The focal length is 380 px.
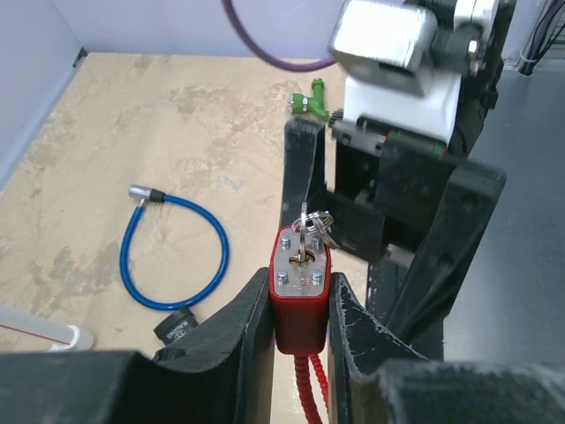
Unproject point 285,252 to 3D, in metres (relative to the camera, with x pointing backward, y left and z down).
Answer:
(-0.123, -0.001, 0.013)

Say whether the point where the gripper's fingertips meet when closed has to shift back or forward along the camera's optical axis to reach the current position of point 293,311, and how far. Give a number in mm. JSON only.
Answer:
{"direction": "back", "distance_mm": 34}

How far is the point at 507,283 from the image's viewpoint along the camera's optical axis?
54.0 cm

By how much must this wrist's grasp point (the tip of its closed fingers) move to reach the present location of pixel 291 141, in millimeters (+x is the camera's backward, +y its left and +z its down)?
(-59, 3, -64)

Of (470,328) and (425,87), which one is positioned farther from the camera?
(470,328)

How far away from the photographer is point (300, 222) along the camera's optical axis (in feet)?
0.43

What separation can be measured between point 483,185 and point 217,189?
59.0 centimetres

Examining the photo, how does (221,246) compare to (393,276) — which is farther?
(221,246)

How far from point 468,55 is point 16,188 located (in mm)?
859

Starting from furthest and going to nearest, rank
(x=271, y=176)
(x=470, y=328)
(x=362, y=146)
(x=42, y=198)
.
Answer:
1. (x=42, y=198)
2. (x=271, y=176)
3. (x=470, y=328)
4. (x=362, y=146)

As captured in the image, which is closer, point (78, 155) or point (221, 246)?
point (221, 246)

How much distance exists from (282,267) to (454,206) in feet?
0.30

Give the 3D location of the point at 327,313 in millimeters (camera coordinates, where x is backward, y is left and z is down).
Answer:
(-96, -12, 26)

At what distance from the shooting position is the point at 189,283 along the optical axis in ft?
2.05

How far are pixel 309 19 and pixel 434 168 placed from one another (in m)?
0.73

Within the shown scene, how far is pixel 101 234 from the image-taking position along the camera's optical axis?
69.5 cm

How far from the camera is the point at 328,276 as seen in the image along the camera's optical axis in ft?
0.38

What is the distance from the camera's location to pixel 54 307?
0.64 meters

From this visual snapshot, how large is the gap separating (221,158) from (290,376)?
0.68 metres

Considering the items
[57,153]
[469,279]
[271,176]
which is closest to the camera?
[469,279]

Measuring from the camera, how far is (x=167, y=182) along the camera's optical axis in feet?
2.41

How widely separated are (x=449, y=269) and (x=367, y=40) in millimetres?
109

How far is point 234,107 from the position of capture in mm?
810

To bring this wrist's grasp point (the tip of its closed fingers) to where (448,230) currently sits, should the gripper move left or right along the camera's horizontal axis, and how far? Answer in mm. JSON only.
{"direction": "right", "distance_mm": 69}

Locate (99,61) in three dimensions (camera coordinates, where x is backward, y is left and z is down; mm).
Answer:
(-948, 431, -356)

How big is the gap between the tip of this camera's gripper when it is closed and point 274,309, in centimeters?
4.9

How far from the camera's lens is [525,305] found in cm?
52.1
